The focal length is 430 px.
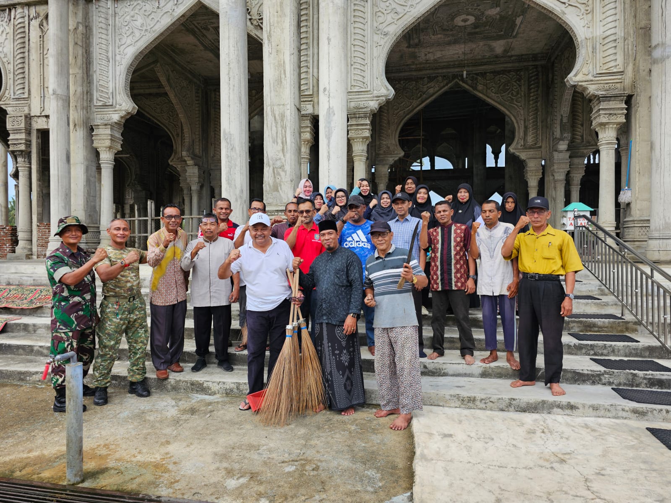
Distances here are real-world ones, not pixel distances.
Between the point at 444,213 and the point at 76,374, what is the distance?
11.4ft

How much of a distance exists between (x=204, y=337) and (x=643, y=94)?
8.25 m

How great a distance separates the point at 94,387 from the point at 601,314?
5959 millimetres

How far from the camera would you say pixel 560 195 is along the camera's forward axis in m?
12.6

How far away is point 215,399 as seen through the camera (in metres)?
3.97

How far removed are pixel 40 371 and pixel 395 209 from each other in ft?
13.8

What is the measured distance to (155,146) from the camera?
2152 cm

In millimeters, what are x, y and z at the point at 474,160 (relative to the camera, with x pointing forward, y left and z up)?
(19719, -6403, 4214)

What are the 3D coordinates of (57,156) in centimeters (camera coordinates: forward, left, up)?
(938, 610, 210)

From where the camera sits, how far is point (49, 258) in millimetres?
3551

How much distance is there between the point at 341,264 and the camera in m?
3.58

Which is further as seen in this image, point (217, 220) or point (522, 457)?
point (217, 220)

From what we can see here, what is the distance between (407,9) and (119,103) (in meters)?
6.49

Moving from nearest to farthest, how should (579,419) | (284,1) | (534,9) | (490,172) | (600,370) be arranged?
1. (579,419)
2. (600,370)
3. (284,1)
4. (534,9)
5. (490,172)

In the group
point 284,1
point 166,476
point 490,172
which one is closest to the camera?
point 166,476

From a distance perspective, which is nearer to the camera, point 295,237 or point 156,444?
point 156,444

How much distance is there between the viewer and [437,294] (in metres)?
4.55

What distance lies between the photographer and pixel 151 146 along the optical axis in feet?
69.7

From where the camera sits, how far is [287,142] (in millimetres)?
7039

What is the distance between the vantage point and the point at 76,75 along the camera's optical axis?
9.41m

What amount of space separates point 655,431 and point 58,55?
11.7 metres

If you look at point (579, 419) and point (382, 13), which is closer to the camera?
point (579, 419)

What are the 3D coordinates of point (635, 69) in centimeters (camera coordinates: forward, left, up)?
(743, -523, 316)
